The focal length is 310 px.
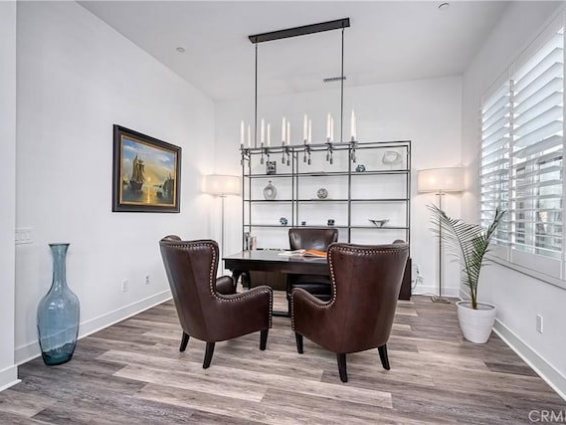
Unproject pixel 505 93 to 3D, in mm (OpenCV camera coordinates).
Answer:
(2074, -1110, 2887)

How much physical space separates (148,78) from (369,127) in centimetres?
310

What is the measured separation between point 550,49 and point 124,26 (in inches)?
146

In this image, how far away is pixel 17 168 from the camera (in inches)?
91.4

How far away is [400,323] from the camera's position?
323cm

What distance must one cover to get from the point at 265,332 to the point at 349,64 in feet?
11.0

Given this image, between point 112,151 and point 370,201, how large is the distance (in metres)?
3.42

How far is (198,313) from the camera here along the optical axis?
2261 mm

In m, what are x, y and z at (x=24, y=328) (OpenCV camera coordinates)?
(-2.00, 0.90, 2.38)

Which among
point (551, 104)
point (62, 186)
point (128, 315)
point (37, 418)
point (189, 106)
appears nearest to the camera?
point (37, 418)

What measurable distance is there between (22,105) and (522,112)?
3.95 metres

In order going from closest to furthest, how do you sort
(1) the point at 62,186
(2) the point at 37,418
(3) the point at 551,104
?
(2) the point at 37,418
(3) the point at 551,104
(1) the point at 62,186

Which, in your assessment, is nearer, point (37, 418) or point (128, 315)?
point (37, 418)

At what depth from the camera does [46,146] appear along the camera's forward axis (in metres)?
2.55

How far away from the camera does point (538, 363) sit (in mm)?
2244

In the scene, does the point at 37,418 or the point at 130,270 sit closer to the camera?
the point at 37,418

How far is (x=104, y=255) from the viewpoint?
10.4ft

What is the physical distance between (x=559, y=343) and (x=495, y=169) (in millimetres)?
1698

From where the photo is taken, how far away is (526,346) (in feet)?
7.95

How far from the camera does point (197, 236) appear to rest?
16.0 feet

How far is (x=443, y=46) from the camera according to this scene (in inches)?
139

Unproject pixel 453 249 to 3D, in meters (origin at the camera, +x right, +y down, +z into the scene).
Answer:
(2.36, 0.51, 4.31)

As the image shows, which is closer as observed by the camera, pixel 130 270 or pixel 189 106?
pixel 130 270
